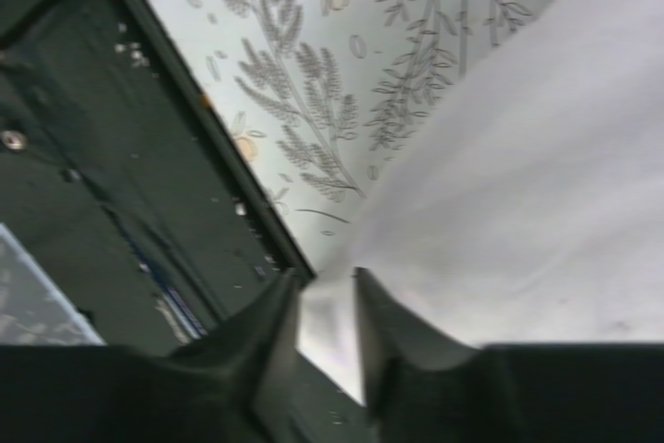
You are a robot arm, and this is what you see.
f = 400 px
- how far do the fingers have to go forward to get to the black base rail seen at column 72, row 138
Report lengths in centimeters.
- 6.0 centimeters
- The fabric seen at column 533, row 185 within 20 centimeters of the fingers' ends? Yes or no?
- yes
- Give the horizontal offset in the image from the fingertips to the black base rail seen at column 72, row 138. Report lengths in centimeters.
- left by 11.3 centimeters
